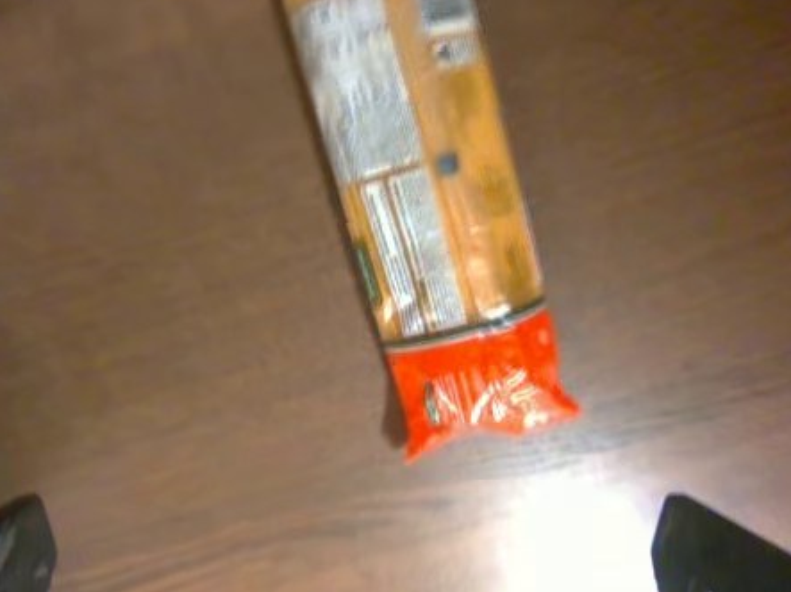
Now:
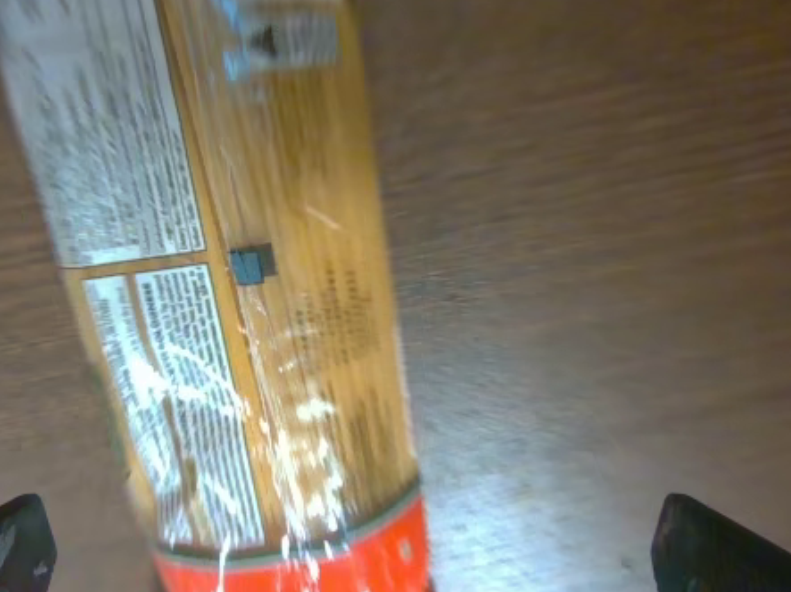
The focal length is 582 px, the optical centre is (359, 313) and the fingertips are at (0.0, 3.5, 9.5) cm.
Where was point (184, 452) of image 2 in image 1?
[417, 276]
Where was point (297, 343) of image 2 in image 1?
[474, 207]
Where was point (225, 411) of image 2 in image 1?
[439, 248]
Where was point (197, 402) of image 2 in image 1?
[423, 246]
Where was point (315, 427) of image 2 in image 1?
[488, 252]
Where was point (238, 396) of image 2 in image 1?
[446, 239]
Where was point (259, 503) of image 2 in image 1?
[462, 299]
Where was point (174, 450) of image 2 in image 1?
[410, 277]
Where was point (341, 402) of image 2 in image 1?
[500, 240]
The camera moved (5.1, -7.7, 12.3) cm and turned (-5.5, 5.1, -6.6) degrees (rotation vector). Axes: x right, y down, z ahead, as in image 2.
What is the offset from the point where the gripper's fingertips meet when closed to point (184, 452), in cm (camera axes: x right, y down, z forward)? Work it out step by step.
Same point in image 1: (417, 276)
Lens distortion: small
Corrected for the turn = (417, 276) rotated by (5.5, -5.1, 6.6) degrees = (373, 224)
Disparity in y = 224 - 452 = -228 px
Pixels from centre = 224 - 313 = -89 px
Depth = (focal length × move down - pixels from centre × move ahead) / disparity = (582 × (-7.7) - (-89) × 12.3) / (-228) = (-4481.4 - (-1094.7)) / (-228) = -3386.7 / (-228) = 14.9 cm
Right of the camera = (x - centre x) × depth / focal length = (184 - 359) × 14.9 / 582 = -4.5 cm
Down from the camera = (y - centre y) × depth / focal length = (452 - 313) × 14.9 / 582 = 3.6 cm
From the fingertips = (right, down, depth) - fingertips = (-4.5, 3.6, 14.9) - (0.0, 3.5, 9.5) = (-4.5, 0.1, 5.4) cm
Between the fingers? no
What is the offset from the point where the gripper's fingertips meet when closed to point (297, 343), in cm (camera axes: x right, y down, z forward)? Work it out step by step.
Same point in image 1: (474, 207)
Lens distortion: small
Corrected for the turn = (474, 207) rotated by (5.5, -5.1, 6.6) degrees = (438, 161)
Disparity in y = 161 - 343 = -182 px
Pixels from centre = 161 - 313 = -152 px
Depth = (focal length × move down - pixels from centre × move ahead) / disparity = (582 × (-7.7) - (-152) × 12.3) / (-182) = (-4481.4 - (-1869.6)) / (-182) = -2611.8 / (-182) = 14.4 cm
Right of the camera = (x - centre x) × depth / focal length = (297 - 359) × 14.4 / 582 = -1.5 cm
Down from the camera = (y - centre y) × depth / focal length = (343 - 313) × 14.4 / 582 = 0.7 cm
From the fingertips = (right, down, depth) - fingertips = (-1.5, 0.7, 14.4) - (0.0, 3.5, 9.5) = (-1.5, -2.8, 4.9) cm
Between the fingers? no
